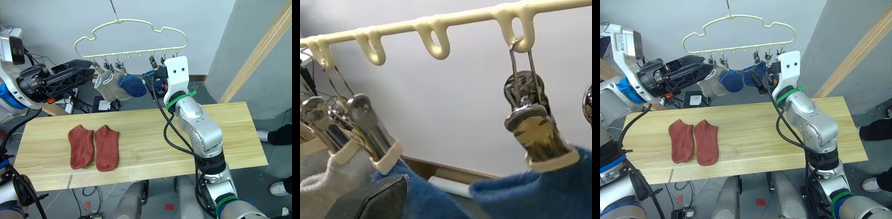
est. distance pixel [526, 9] to pixel [396, 179] (millimeters): 81
direct distance pixel [353, 153]–pixel [303, 100] (millimeters): 60
far object pixel [552, 2] vs pixel [384, 183]: pixel [552, 2]
viewer distance to pixel [303, 100] (millimeters): 288
excess range of pixel [353, 153] relative to pixel [396, 179] (millimeters): 162
estimated depth of pixel [526, 9] (millimeters): 137
